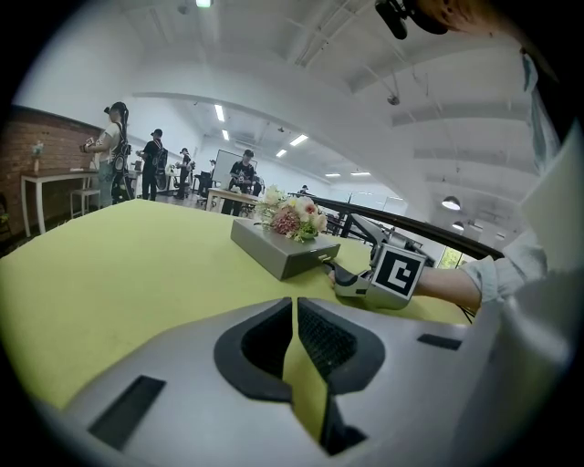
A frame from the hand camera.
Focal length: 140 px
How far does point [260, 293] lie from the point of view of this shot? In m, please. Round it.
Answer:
0.18 m
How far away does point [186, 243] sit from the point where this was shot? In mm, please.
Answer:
231 mm
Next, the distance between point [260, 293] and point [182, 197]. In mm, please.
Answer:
4942 mm
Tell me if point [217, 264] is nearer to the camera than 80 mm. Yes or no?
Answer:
No
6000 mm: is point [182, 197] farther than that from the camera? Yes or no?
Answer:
No
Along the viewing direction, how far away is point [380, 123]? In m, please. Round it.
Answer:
2.40 m
